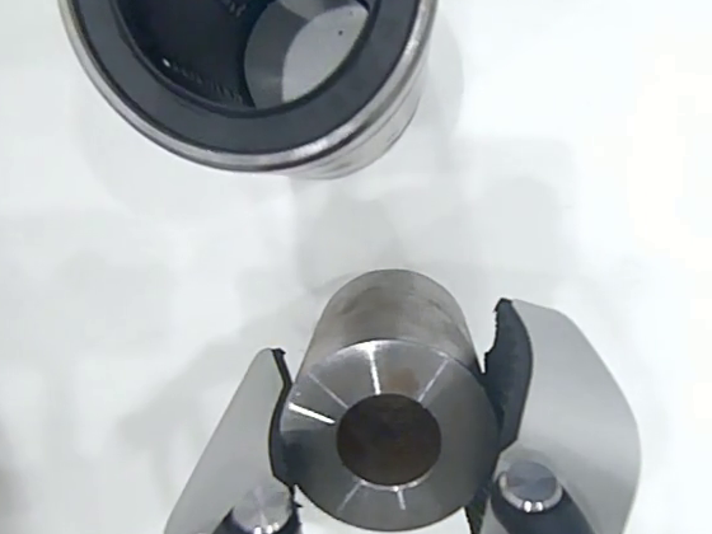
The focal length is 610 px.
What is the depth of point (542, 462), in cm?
8.5
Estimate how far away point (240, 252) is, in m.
0.15
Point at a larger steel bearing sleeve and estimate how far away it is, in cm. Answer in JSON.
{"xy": [242, 43], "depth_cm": 14.1}
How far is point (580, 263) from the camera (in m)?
0.15
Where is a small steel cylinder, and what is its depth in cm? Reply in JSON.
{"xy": [382, 432], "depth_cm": 9.5}
